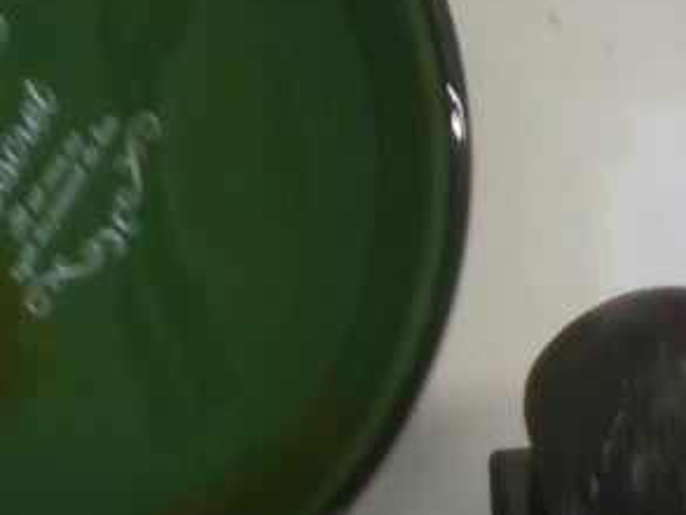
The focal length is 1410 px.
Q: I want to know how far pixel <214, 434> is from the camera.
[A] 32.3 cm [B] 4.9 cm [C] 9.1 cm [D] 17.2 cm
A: A
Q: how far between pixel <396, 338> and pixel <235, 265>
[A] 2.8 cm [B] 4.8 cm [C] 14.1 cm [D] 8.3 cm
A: B
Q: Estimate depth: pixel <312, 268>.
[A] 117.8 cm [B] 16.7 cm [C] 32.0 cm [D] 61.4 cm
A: C
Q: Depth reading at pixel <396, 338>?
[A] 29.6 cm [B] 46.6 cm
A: A
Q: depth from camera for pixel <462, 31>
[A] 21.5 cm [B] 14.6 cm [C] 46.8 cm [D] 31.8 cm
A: D
